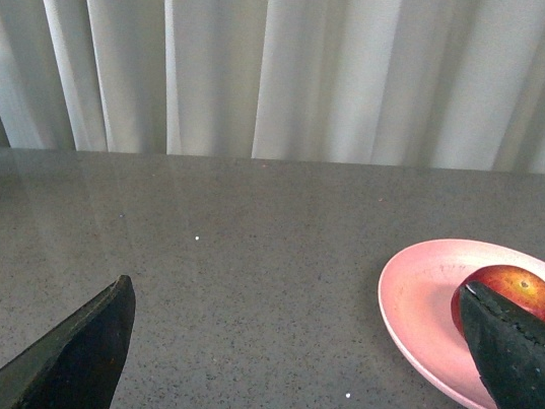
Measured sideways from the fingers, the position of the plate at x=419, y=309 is 160 mm right.
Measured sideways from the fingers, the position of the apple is 212 mm right.
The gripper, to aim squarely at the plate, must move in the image down.
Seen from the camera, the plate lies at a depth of 416 mm.
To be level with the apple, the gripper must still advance 184 mm.
